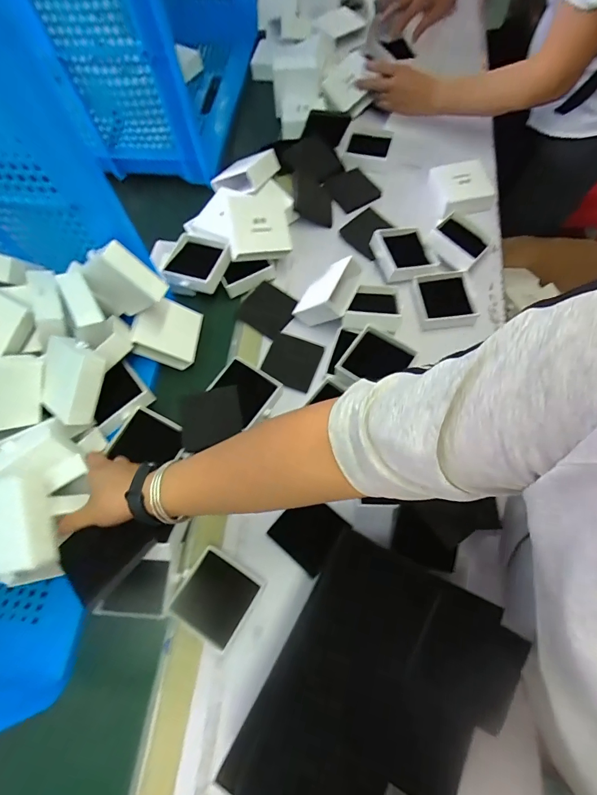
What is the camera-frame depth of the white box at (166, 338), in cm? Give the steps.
Opposite edges: (133, 318), (198, 344)
Actual span across the view ≈ 10.9 cm
Span in the image = √((198 − 133)² + (344 − 318)²) = 70 px
Focal length ≈ 400 px
Depth = focal length × actual span ÷ span in the image = 400 × 10.9 ÷ 70 = 62.3 cm
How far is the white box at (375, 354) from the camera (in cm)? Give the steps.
Opposite edges: (382, 332), (348, 382)
Actual span across the view ≈ 8.9 cm
Span in the image = √((382 − 348)² + (382 − 332)²) = 60 px
Depth = focal length × actual span ÷ span in the image = 400 × 8.9 ÷ 60 = 59.3 cm
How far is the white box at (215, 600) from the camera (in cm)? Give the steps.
Opposite edges: (240, 567), (195, 632)
Actual span across the view ≈ 9.9 cm
Span in the image = √((240 − 195)² + (632 − 567)²) = 79 px
Depth = focal length × actual span ÷ span in the image = 400 × 9.9 ÷ 79 = 50.1 cm
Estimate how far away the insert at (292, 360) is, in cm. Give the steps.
Opposite edges: (267, 352), (316, 372)
Actual span across the view ≈ 8.6 cm
Span in the image = √((316 − 267)² + (372 − 352)²) = 53 px
Depth = focal length × actual span ÷ span in the image = 400 × 8.6 ÷ 53 = 64.9 cm
